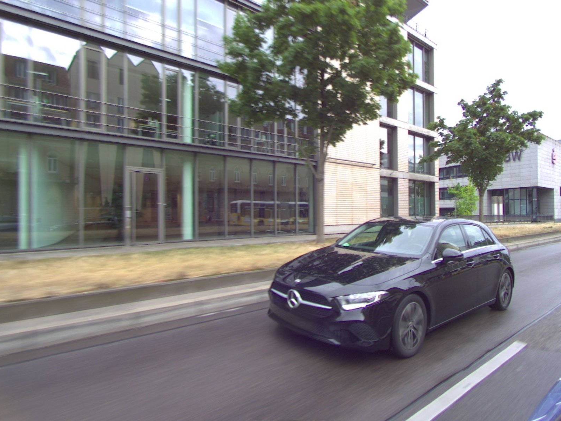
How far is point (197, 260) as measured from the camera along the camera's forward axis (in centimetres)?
735

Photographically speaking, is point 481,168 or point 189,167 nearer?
point 189,167

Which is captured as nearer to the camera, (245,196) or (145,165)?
(145,165)

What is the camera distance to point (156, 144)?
14427mm

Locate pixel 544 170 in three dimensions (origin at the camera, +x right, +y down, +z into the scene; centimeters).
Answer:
(3751, -550, 4825)

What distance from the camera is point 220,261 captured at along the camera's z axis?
7.01 m

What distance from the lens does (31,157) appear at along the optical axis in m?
12.4

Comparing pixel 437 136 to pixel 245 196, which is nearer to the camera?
pixel 437 136

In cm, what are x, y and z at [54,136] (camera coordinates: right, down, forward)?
(-797, -253, 1254)

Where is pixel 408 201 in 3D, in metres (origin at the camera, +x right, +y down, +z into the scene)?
(9.70, -0.62, 25.98)

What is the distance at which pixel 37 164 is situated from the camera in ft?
41.1

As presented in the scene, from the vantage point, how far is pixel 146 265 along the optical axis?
262 inches

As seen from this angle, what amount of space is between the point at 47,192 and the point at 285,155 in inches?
423

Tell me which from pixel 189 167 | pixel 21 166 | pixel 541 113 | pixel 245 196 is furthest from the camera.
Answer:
pixel 245 196

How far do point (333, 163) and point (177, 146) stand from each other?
953cm

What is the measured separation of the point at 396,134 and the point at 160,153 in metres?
17.4

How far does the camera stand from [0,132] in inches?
460

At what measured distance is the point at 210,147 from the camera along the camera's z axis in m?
15.9

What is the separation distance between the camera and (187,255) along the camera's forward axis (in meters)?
8.54

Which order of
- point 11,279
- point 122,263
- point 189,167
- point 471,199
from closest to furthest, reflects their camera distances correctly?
point 11,279, point 122,263, point 189,167, point 471,199

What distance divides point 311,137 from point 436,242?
9.27 meters

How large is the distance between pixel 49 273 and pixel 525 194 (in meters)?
62.1

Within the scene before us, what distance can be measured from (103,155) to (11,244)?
460cm
